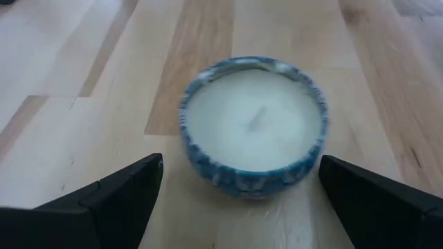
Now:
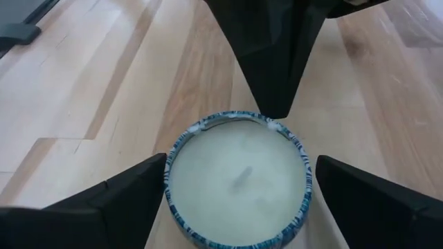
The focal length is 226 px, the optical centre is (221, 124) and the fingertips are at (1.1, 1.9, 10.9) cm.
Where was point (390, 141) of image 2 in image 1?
[385, 99]
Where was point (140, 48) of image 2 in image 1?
[134, 12]
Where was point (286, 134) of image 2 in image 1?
[294, 73]
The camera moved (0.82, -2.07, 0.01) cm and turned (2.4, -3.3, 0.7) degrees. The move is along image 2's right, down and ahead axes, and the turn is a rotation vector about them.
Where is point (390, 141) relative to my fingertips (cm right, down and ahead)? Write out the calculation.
Same point in image 1: (385, 99)
Lens distortion: small
With the camera's turn undone = (385, 99) rotated by (-2.4, 3.3, -0.7) degrees = (405, 105)
Shift in y = 105 − 141 = -36 px
Pixels from centre = 105 − 124 = -19 px
Depth = (focal length × move down − pixels from centre × move ahead) / shift = (226 × (-2.07) − (-19) × 0.01) / (-36) = (-467.82 − (-0.19)) / (-36) = -467.63 / (-36) = 13.0 cm
Right of the camera ≈ 9.9 cm
Down from the camera ≈ 1.0 cm
Offset = (right, down, depth) − fingertips = (9.9, 1.0, 13.0) − (1.1, 1.9, 10.9) = (8.8, -0.9, 2.1) cm
If I closed now, would that point be between the fingertips? no
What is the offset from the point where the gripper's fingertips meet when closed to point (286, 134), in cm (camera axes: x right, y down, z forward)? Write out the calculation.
Same point in image 1: (294, 73)
Lens distortion: small
With the camera's turn undone = (294, 73) rotated by (-2.4, 3.3, -0.7) degrees = (307, 81)
Shift in y = 81 − 134 = -53 px
Pixels from centre = 81 − 124 = -43 px
Depth = (focal length × move down − pixels from centre × move ahead) / shift = (226 × (-2.07) − (-43) × 0.01) / (-53) = (-467.82 − (-0.43)) / (-53) = -467.39 / (-53) = 8.8 cm
Right of the camera = (x − centre x) × depth / focal length = (286 − 221) × 8.8 / 226 = 2.5 cm
Down from the camera = (y − centre y) × depth / focal length = (134 − 124) × 8.8 / 226 = 0.4 cm
Offset = (right, down, depth) − fingertips = (2.5, 0.4, 8.8) − (1.1, 1.9, 10.9) = (1.4, -1.5, -2.1) cm
If I closed now, would that point be between the fingertips? no
